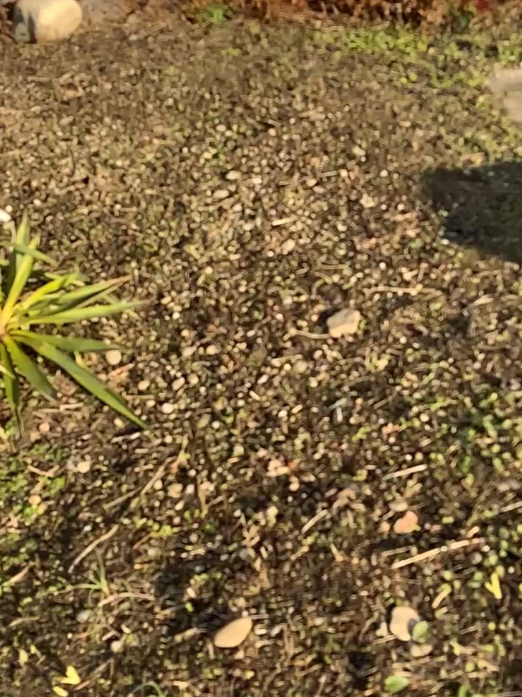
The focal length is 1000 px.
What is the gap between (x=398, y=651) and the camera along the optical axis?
1578 mm

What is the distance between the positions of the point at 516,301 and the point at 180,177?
126 cm

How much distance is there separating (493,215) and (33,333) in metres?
1.39

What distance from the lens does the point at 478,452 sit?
1.97 m

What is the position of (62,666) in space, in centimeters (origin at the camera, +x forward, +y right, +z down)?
(164, -32, 51)

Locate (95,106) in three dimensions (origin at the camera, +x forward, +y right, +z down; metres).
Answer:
(3.87, -0.64, -0.94)

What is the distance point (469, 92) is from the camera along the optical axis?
3.85 m

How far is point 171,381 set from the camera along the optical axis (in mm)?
2254

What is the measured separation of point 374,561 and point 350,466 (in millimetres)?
259

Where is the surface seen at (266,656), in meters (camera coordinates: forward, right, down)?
(1.59, 0.01, 0.48)

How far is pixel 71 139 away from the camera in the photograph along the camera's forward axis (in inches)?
141

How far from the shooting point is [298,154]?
11.0 feet

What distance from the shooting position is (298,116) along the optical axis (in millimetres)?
3674

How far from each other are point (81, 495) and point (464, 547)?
0.74 m

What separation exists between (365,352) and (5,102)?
2.34 metres

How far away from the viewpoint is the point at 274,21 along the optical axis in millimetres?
4740

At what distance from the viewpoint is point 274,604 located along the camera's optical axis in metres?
1.68

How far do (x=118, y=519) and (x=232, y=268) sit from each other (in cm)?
98
